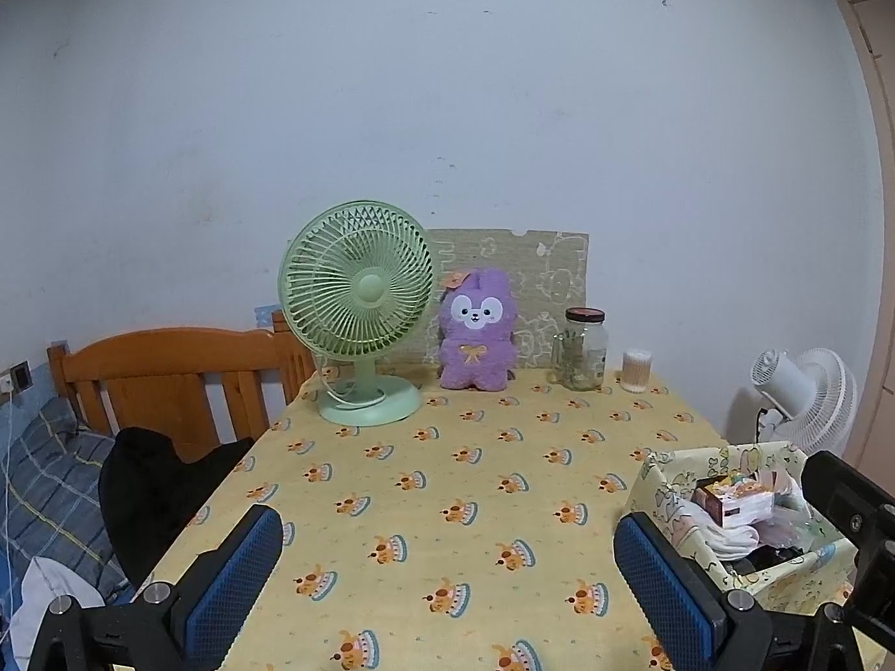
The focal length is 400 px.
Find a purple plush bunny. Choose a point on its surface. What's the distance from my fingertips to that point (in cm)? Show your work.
Where the fingertips would meet: pixel (445, 499), depth ≈ 13.1 cm
Purple plush bunny: pixel (475, 330), depth ≈ 68.8 cm
Forward = object depth − fingertip depth = 68.8 − 13.1 = 55.7 cm
Right of the fingertips ≈ 5.1 cm
Down from the fingertips ≈ -14.6 cm
Distance = √(forward² + right² + down²) = √(55.7² + 5.1² + (-14.6)²) = 57.8 cm
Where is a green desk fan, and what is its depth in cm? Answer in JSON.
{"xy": [355, 304], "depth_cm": 48.6}
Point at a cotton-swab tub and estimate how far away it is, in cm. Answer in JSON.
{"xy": [636, 370], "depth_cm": 68.2}
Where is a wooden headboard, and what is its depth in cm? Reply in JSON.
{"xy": [175, 382], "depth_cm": 82.1}
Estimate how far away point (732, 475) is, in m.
0.287
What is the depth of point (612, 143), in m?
0.629
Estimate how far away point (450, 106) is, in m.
0.618
